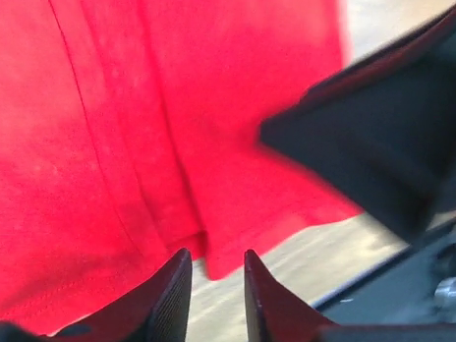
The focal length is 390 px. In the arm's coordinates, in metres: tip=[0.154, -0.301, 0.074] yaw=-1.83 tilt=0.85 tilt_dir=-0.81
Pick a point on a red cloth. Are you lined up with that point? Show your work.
Red cloth: pixel (89, 103)
Spot straight below the gripper: (163, 230)
Offset right in the picture ≈ -0.033 m
Offset up in the picture ≈ 0.062 m
Picture right, in the arm's axes = (cos(yaw), sin(yaw)) = (cos(-1.83), sin(-1.83)) = (-0.256, -0.967)
Picture up, in the arm's axes = (-sin(yaw), cos(yaw)) = (0.967, -0.256)
Move = offset right × picture right + offset up × picture up = -0.033 × (-0.256, -0.967) + 0.062 × (0.967, -0.256) = (0.068, 0.016) m
New position = tip + move = (0.154, -0.301) + (0.068, 0.016) = (0.222, -0.285) m
Length of the move = √(0.068² + 0.016²) = 0.070 m
Lined up (within 0.02 m)? 0.070 ≥ 0.02, so no
